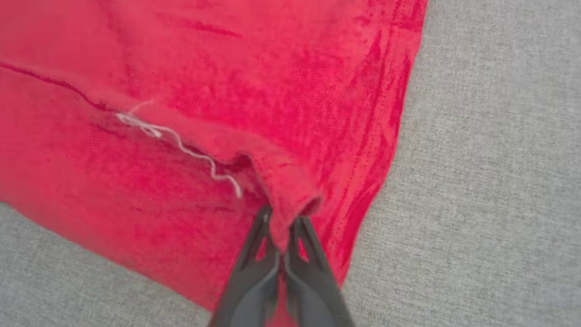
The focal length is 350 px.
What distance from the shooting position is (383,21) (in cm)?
21.9

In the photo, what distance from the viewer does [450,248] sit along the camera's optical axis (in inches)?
6.25

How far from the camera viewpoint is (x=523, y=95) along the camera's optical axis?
192 millimetres

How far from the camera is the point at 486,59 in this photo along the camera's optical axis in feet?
0.676

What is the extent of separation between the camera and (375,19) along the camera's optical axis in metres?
0.219

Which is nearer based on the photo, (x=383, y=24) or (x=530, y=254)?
(x=530, y=254)

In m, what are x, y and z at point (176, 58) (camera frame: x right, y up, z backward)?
(-0.071, 0.065, -0.219)

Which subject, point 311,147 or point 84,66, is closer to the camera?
point 311,147

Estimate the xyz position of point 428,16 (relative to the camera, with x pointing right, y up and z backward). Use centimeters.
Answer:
(8.4, 9.0, -22.6)

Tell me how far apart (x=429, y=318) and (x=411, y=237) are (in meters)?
0.035

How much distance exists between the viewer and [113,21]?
0.240 metres

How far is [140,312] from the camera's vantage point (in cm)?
15.8

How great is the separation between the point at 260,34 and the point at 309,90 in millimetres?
55

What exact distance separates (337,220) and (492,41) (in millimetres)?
144

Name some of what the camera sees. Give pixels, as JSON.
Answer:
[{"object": "loose white thread", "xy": [177, 141]}]

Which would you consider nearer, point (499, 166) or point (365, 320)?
point (365, 320)

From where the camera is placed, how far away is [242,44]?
0.221 meters

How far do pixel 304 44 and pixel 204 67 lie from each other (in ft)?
0.203
